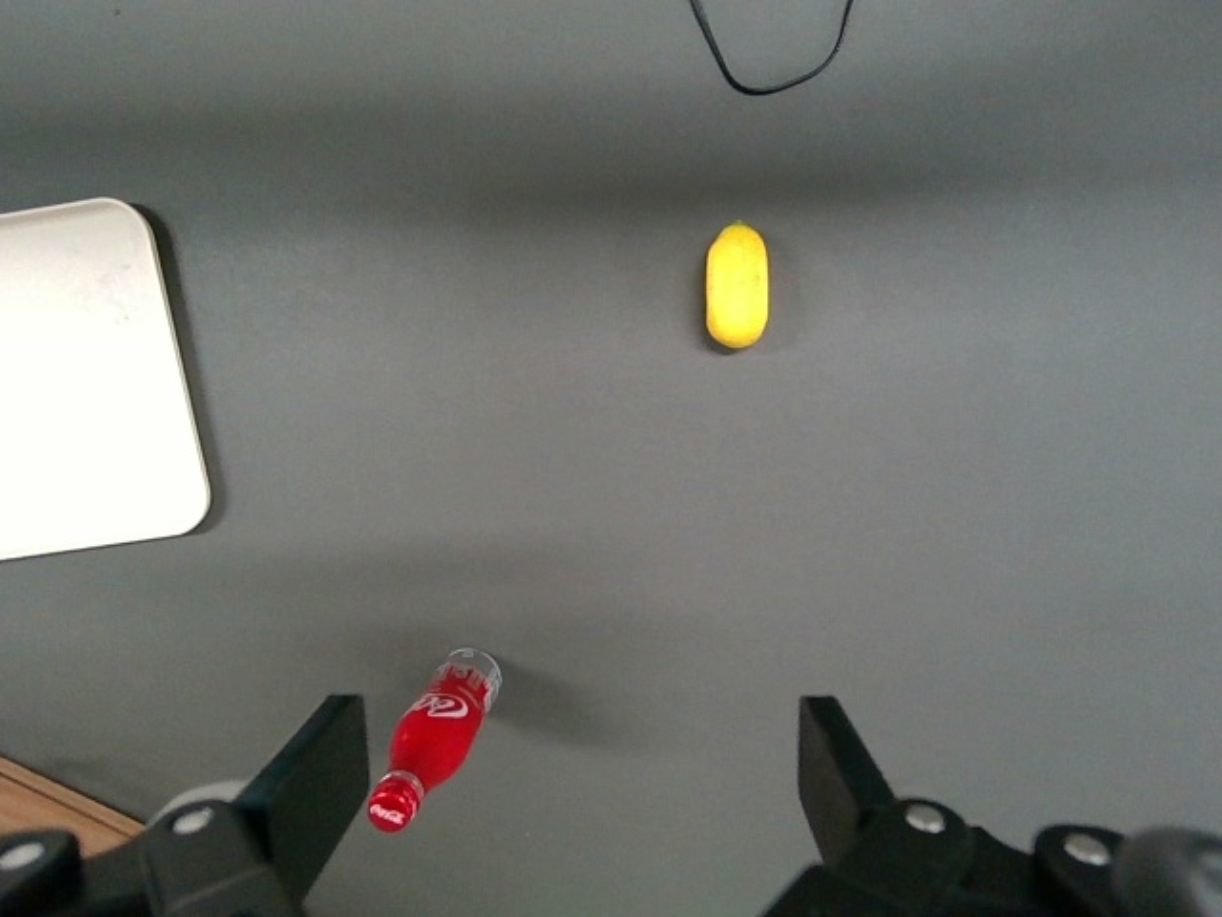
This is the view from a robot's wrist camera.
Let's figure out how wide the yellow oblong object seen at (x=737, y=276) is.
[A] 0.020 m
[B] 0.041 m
B
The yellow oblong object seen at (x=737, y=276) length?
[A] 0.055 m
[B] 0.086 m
B
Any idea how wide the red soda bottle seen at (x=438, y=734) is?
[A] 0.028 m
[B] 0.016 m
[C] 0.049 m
C
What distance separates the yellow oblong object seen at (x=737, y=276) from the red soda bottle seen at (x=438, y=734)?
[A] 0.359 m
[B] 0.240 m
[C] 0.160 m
A
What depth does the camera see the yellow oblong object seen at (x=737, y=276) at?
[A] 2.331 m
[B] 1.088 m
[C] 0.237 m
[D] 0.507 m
D
